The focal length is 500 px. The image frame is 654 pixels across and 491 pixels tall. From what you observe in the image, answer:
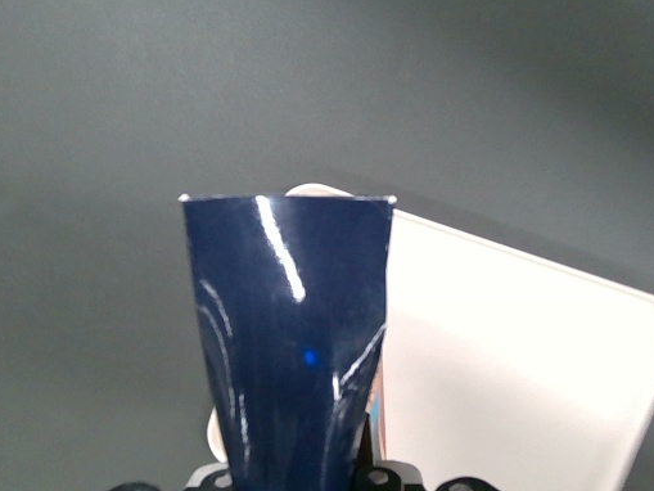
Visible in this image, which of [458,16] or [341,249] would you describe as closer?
[341,249]

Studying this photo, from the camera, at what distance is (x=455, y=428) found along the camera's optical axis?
16.03 inches

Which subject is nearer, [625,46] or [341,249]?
[341,249]

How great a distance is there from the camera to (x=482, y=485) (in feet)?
0.344

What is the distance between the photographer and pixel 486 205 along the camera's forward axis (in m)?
0.400

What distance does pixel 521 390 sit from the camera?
0.403 m

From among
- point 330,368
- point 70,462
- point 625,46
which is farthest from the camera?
point 70,462

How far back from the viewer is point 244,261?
0.107 m

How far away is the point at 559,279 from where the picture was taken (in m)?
0.398

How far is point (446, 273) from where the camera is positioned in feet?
1.323

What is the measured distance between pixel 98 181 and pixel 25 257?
3.52 inches

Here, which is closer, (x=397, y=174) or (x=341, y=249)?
(x=341, y=249)

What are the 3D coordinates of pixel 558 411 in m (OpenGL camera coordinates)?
(0.194, -0.139, -0.402)

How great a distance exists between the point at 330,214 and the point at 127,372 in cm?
37.2

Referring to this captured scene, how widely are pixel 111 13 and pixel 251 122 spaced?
140mm

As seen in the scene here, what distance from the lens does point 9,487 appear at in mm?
428

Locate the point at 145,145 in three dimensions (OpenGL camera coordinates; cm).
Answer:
(-14.6, 8.0, -41.2)

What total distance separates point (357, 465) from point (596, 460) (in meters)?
0.379

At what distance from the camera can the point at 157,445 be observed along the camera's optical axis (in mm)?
421

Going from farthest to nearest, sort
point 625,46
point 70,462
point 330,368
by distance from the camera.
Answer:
point 70,462 > point 625,46 > point 330,368

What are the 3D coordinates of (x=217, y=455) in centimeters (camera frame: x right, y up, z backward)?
(-9.3, -17.9, -41.8)

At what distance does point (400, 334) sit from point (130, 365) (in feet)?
0.749

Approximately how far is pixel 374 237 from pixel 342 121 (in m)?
0.308
